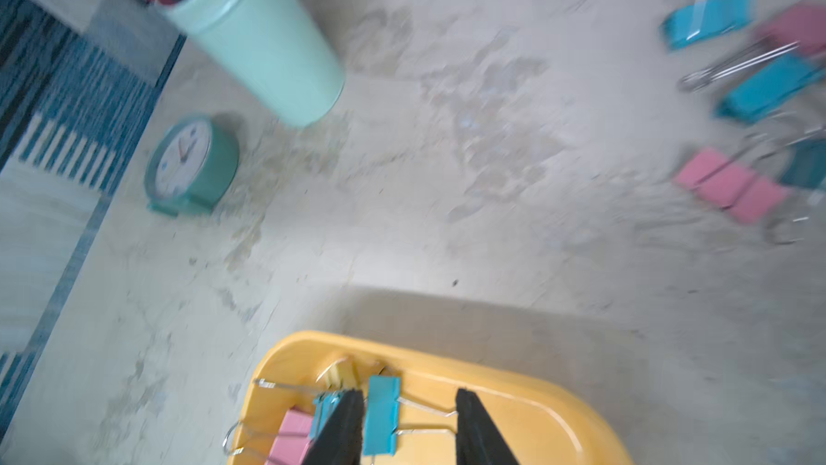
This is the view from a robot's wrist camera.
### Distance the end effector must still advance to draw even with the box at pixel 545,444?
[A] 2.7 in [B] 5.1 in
[A]

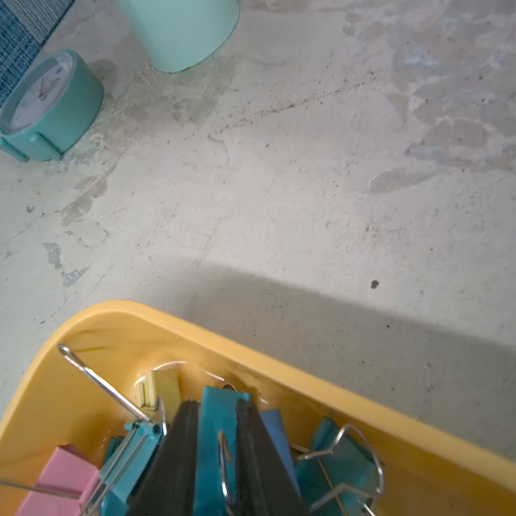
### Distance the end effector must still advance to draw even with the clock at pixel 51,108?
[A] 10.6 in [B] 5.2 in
[A]

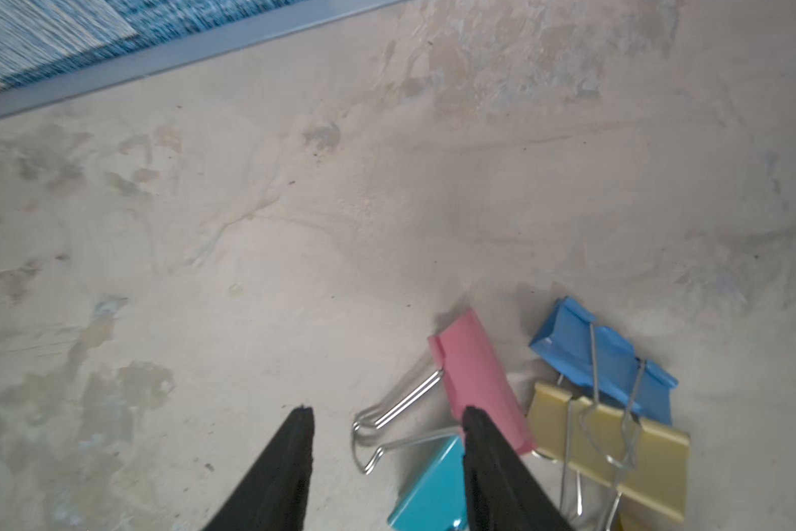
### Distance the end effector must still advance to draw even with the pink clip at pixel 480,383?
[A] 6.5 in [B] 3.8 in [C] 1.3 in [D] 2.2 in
[C]

